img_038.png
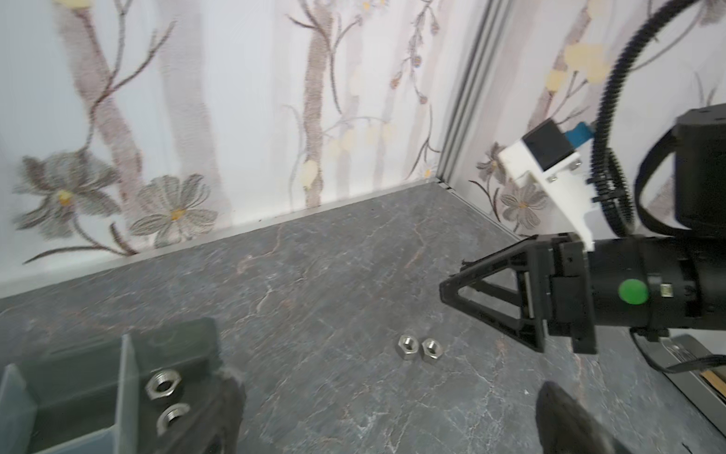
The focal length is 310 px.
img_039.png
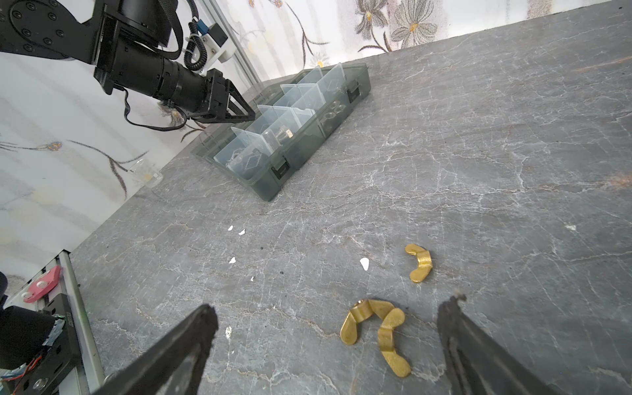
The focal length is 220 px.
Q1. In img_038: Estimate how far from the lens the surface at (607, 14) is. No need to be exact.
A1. Close to 48 centimeters.

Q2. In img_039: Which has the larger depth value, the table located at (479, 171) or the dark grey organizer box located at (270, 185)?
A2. I think the dark grey organizer box.

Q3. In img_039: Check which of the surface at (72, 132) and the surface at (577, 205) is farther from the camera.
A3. It would be the surface at (72, 132).

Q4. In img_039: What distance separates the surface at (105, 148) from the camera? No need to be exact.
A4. 58 centimeters or so.

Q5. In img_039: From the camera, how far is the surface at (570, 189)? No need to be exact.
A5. Its depth is about 19 centimeters.

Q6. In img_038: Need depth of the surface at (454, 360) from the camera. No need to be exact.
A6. Around 37 centimeters.

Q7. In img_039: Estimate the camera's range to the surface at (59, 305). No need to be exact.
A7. Maybe 37 centimeters.

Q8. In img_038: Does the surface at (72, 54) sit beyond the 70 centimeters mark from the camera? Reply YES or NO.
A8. NO

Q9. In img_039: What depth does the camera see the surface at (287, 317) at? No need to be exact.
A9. Close to 22 centimeters.

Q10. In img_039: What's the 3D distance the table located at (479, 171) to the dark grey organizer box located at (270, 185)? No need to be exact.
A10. Somewhere around 26 centimeters.

